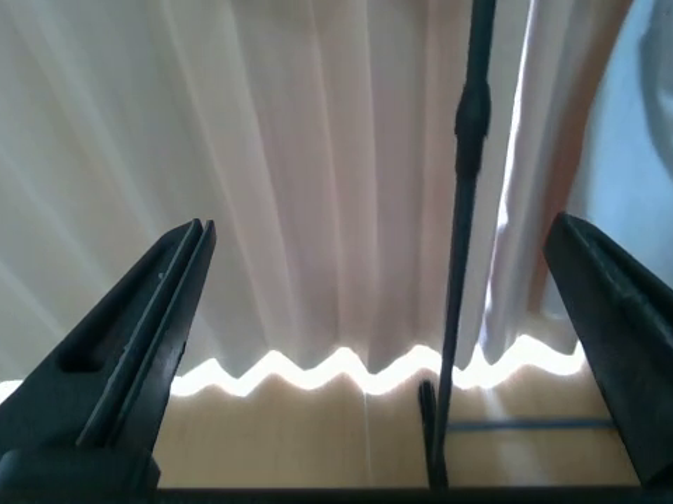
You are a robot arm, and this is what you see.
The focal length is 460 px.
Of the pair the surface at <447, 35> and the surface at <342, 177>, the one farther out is the surface at <342, 177>.
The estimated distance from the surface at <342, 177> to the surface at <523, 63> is 32.7 centimeters.
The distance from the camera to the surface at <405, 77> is 68.9 centimeters.
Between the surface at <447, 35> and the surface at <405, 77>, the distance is 8.2 centimeters.
